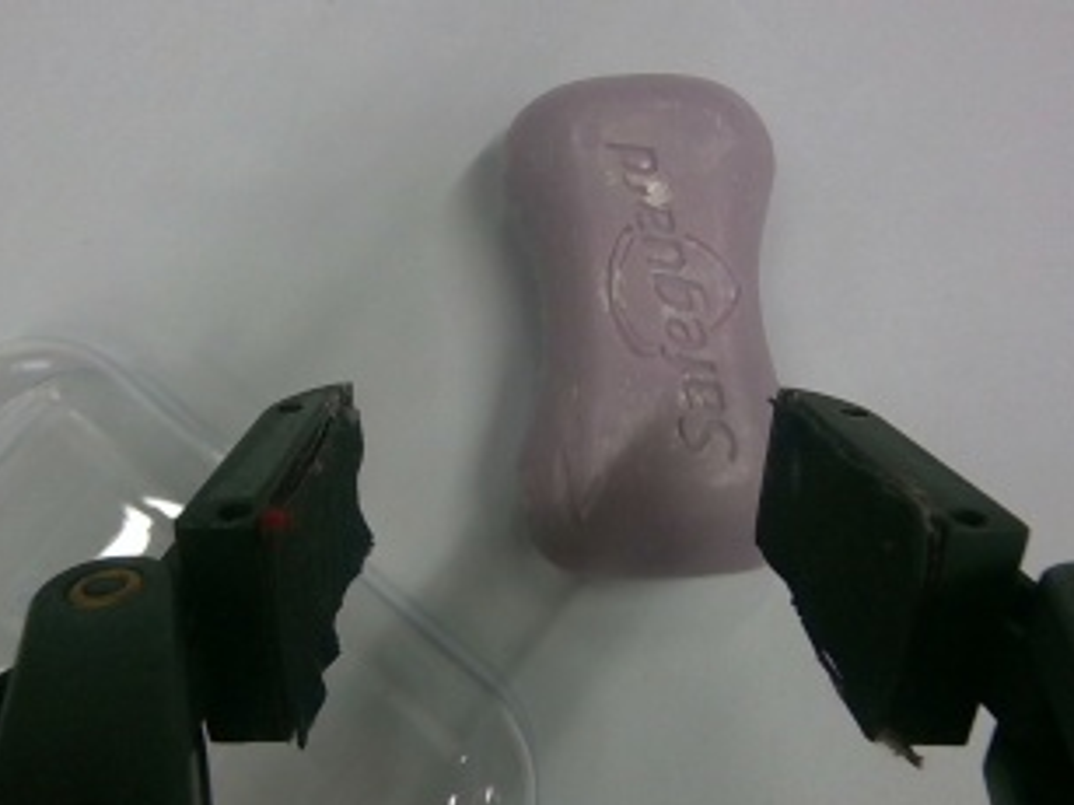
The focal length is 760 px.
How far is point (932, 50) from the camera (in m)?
0.171
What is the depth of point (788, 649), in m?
0.149
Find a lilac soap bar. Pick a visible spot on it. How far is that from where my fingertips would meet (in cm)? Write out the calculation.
Where the fingertips would meet: at (558, 470), depth: about 11.4 cm
Lilac soap bar: at (638, 148), depth: about 13.4 cm
Forward = object depth - fingertip depth = 13.4 - 11.4 = 2.0 cm
Right of the fingertips: about 1.6 cm
Down from the fingertips: about -5.5 cm
Total distance = sqrt(forward^2 + right^2 + down^2) = sqrt(2.0^2 + 1.6^2 + (-5.5)^2) = 6.1 cm
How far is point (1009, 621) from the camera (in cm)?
6.9
